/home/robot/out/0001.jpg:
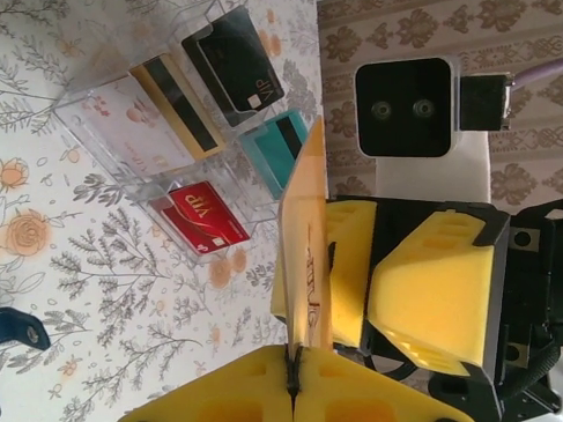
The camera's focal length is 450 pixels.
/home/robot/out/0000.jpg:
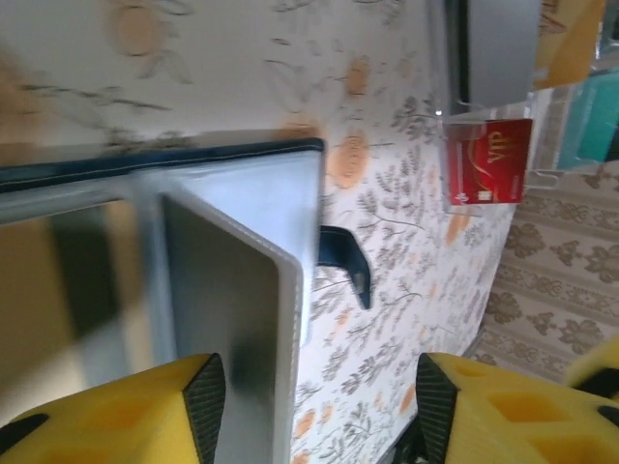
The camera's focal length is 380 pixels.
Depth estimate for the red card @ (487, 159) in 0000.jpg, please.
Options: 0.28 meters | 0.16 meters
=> 0.28 meters
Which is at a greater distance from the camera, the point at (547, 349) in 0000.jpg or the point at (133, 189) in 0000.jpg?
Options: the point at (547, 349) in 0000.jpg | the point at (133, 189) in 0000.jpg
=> the point at (547, 349) in 0000.jpg
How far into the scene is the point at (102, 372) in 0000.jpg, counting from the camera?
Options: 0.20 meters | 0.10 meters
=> 0.10 meters
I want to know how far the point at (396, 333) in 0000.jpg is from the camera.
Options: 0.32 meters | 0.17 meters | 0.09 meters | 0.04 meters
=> 0.32 meters
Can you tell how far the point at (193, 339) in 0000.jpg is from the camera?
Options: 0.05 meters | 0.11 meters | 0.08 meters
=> 0.11 meters
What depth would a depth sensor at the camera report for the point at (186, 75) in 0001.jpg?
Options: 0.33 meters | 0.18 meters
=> 0.33 meters
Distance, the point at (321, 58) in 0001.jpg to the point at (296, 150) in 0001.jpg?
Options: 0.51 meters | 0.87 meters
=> 0.51 meters
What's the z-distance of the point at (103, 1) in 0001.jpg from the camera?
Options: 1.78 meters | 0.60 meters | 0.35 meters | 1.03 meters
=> 0.35 meters
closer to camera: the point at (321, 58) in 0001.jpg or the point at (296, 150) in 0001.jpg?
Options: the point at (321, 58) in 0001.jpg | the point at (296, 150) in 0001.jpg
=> the point at (296, 150) in 0001.jpg
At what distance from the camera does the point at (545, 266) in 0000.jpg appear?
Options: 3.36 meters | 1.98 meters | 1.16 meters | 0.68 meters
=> 0.68 meters
